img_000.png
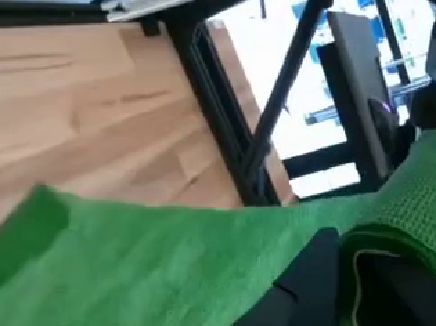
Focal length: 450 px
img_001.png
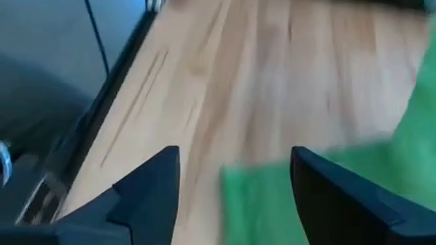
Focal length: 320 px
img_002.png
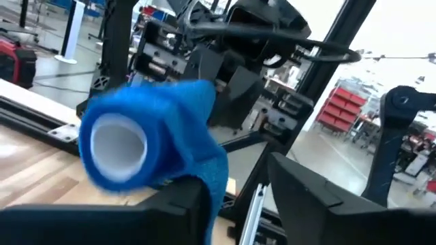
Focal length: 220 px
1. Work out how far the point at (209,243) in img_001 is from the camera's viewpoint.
~27.8 centimetres
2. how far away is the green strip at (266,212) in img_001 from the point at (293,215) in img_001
~2.5 centimetres
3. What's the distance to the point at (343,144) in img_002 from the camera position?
~524.4 centimetres
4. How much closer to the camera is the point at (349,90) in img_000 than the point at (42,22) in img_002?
281.8 centimetres
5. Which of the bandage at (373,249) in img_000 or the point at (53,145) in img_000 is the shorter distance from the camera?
the bandage at (373,249) in img_000
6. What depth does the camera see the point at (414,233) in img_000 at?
~8.7 centimetres
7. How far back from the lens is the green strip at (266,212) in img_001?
~29.9 centimetres
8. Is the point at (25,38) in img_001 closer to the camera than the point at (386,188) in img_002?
no
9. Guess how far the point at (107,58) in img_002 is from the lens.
~43.3 centimetres
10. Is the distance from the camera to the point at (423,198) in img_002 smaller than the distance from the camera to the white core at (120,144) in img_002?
no
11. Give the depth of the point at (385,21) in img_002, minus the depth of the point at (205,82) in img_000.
319.2 centimetres
